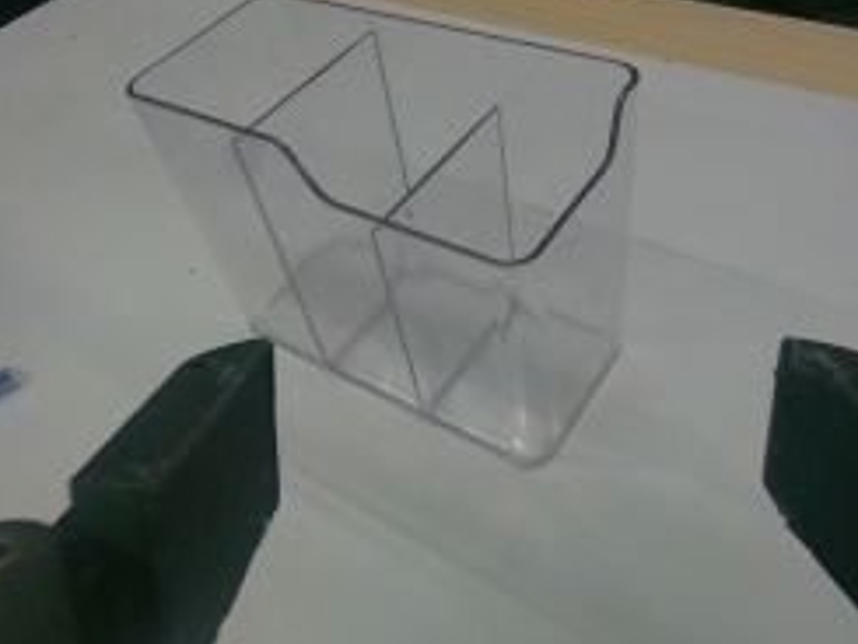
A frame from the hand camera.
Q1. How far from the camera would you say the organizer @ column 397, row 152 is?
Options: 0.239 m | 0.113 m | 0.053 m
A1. 0.239 m

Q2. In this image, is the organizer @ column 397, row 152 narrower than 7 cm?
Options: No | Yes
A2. No

